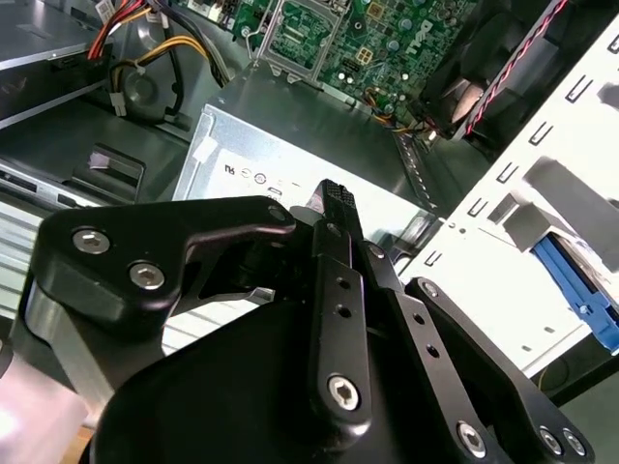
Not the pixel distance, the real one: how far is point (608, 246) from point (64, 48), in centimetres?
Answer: about 39.3 cm
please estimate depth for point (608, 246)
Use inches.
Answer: about 10.2 in
